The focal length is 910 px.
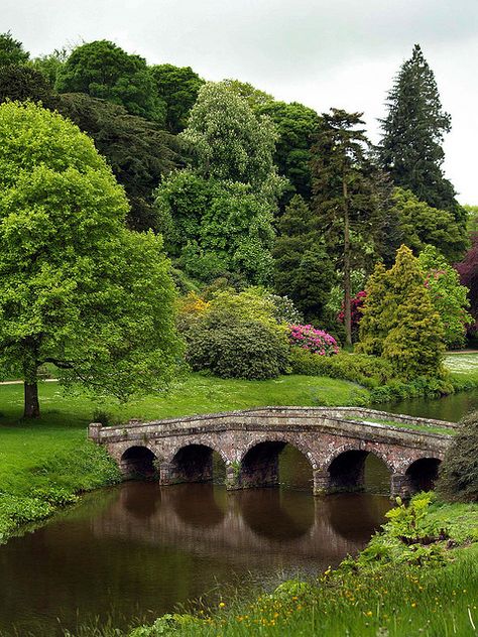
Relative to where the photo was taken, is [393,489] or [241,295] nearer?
[393,489]

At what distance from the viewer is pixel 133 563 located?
32.1 meters

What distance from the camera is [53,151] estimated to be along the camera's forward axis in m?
45.7

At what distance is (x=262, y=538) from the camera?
115 ft

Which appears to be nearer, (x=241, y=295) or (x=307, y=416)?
(x=307, y=416)

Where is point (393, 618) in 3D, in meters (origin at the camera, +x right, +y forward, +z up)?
(2.13, 12.57, -4.13)

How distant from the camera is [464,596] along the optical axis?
45.2ft

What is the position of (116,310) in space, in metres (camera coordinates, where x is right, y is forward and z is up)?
(-6.10, 45.50, 0.38)

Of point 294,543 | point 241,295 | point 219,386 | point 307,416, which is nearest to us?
point 294,543

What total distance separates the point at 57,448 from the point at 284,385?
1012 inches

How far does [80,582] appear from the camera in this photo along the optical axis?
2989 centimetres

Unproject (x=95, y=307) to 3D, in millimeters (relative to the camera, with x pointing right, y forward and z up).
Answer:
(-7164, 45531, 528)

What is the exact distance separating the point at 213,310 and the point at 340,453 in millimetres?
30153

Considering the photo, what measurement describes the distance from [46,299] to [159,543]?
44.1 feet

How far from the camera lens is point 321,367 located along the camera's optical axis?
70875 mm

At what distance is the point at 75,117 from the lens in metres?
65.2

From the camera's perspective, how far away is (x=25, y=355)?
4400cm

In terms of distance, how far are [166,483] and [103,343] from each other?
296 inches

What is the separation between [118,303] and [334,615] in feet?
110

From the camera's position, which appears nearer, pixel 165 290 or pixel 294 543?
pixel 294 543

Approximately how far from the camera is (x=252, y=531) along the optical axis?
3619 centimetres

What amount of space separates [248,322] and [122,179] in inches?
596

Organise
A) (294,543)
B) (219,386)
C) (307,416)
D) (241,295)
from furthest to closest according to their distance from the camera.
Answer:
(241,295) → (219,386) → (307,416) → (294,543)
